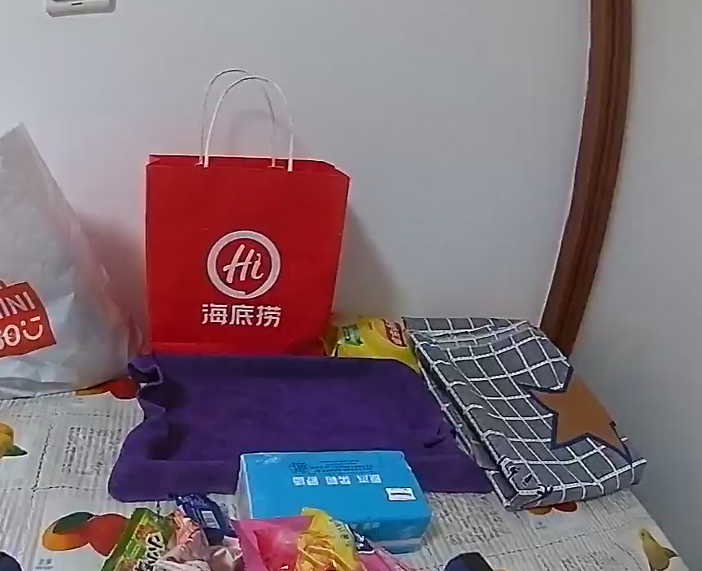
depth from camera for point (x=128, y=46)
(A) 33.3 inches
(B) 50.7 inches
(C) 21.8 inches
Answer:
C
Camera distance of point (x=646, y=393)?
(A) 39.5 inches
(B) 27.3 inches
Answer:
B
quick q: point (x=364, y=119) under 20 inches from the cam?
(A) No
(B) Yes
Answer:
A
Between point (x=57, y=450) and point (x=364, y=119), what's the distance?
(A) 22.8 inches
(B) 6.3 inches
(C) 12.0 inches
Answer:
A
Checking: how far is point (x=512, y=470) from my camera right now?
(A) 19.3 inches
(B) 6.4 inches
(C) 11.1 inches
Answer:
A
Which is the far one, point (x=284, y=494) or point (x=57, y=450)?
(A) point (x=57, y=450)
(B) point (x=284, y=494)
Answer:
A
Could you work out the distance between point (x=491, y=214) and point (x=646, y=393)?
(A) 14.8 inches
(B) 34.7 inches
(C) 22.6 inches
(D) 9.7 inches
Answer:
A
